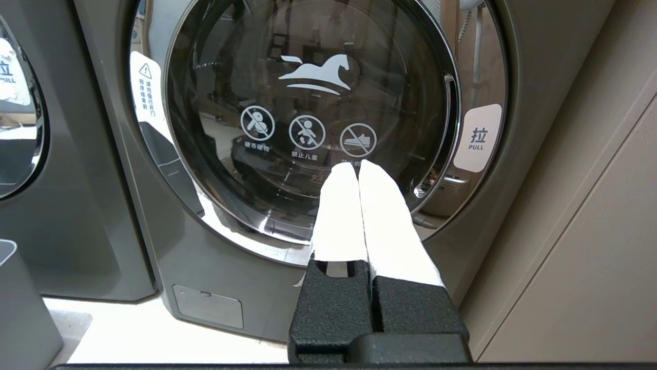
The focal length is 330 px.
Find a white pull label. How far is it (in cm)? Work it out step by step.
Position in the image: (482, 119)
Endpoints: (470, 171), (486, 106)
Apparent size = √((486 - 470)² + (171 - 106)²) = 67 px
Physical size ≈ 9.4 cm
Distance from the camera = focal length × physical size / apparent size = 330 × 9.4 / 67 = 46.3 cm
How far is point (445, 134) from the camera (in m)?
0.466
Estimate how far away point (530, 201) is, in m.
0.542
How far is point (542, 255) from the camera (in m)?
0.546
